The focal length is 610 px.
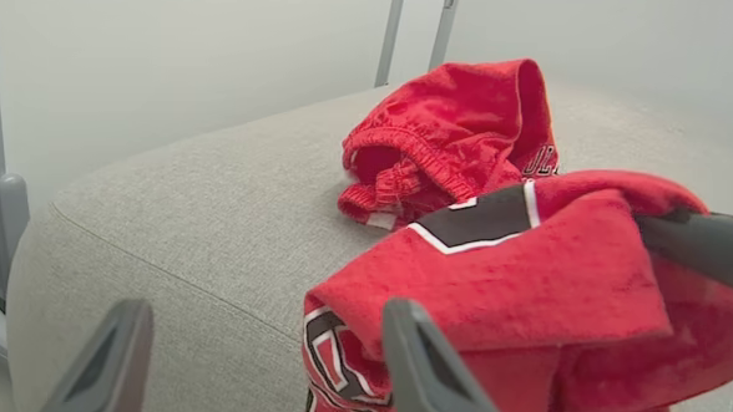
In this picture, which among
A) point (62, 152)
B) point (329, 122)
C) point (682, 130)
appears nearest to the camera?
point (329, 122)

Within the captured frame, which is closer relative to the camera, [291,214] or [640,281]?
[640,281]

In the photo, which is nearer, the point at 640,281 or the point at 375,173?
the point at 640,281

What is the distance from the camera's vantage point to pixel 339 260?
1.335ft

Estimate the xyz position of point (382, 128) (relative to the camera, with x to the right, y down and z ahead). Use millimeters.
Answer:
(10, -52, 428)

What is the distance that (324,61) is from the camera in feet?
4.327

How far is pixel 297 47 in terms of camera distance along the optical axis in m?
1.201

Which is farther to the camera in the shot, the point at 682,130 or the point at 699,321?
the point at 682,130

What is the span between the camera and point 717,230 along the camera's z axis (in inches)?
7.28

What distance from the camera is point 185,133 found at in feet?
3.239

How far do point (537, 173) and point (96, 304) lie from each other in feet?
1.134

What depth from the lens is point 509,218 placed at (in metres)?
0.199

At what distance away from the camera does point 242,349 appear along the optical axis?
1.190ft

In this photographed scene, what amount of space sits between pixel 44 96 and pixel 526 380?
71.9cm

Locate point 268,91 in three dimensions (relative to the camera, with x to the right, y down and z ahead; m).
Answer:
(-0.186, -0.217, 1.166)

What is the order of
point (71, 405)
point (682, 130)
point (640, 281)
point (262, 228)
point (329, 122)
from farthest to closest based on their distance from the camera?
point (682, 130), point (329, 122), point (262, 228), point (640, 281), point (71, 405)

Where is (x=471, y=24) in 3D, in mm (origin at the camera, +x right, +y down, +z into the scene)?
(233, -407, 1458)

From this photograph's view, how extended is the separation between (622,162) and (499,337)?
1.894ft

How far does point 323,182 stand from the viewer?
50.6 cm

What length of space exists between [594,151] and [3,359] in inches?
30.63

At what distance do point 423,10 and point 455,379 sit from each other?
1.511 m

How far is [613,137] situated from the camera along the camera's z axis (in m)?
0.792

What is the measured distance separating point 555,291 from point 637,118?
0.830 m
